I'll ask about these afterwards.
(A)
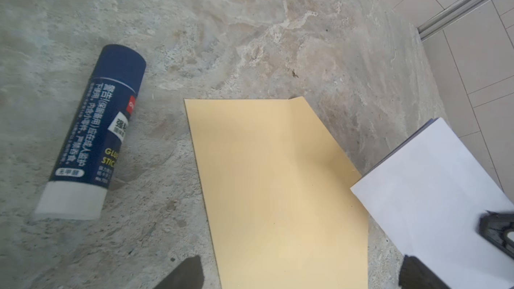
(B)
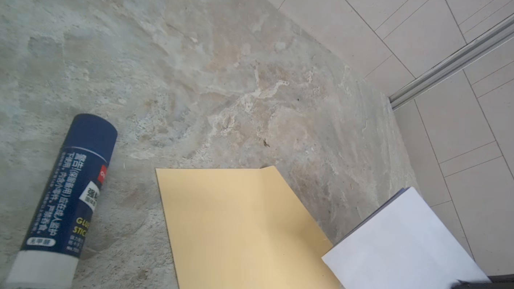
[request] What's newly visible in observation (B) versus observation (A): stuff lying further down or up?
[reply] up
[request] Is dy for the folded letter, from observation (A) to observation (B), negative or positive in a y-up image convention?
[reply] negative
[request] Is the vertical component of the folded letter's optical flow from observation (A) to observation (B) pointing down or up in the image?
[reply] down
